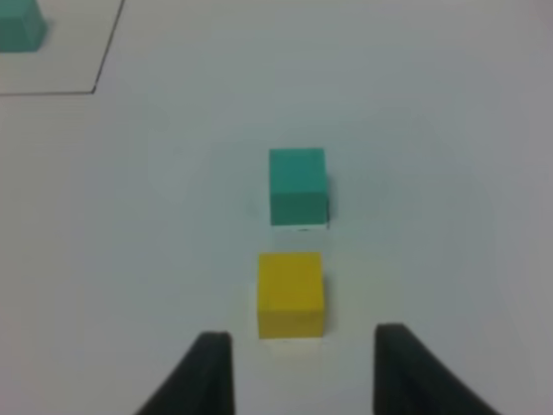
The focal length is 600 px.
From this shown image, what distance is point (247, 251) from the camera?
43.0 cm

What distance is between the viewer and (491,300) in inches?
15.92

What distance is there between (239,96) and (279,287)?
0.742ft

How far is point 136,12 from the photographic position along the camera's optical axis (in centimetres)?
61.5

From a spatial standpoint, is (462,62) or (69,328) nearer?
(69,328)

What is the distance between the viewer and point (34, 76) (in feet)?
1.808

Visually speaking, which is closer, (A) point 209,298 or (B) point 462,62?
(A) point 209,298

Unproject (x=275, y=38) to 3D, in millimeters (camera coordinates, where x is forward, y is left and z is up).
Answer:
(586, 1, 165)

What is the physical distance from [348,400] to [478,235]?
0.158 m

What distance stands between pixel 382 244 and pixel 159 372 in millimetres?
178

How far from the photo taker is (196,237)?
43.8 centimetres

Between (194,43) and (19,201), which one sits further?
(194,43)

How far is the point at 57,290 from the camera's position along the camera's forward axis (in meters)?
0.412

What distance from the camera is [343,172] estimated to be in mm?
477

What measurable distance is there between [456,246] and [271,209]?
13.5 centimetres

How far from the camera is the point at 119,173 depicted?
47.9cm

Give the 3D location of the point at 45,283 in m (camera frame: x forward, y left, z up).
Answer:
(0.415, 0.160, -0.052)

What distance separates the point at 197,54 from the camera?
1.877 ft

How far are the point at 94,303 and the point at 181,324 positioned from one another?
62mm

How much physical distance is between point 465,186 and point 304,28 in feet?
0.778

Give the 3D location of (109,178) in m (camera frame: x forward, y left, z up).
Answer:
(0.475, 0.132, 0.023)
